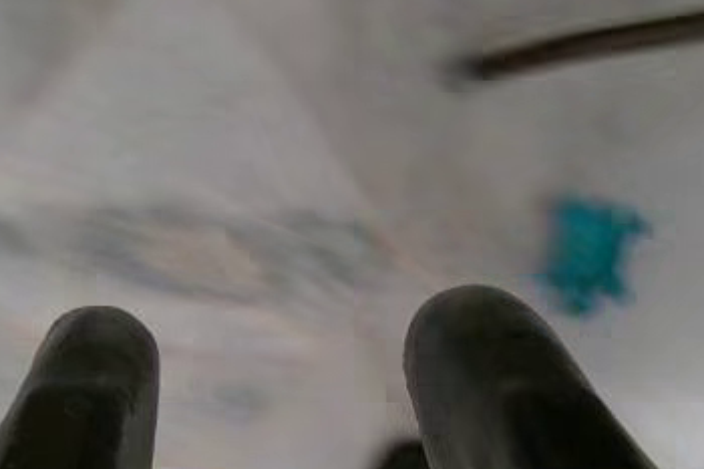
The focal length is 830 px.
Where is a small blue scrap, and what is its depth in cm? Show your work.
Pixel: (594, 234)
Opposite edges: (581, 317), (605, 202)
Apparent span = sqrt((605 - 581)^2 + (317 - 202)^2) = 117 px
Real span: about 9.5 cm
Depth = focal length * real span / apparent span = 830 * 9.5 / 117 = 67.4 cm
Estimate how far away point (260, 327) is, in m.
0.660
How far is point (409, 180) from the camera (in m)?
0.665
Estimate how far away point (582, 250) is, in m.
0.657
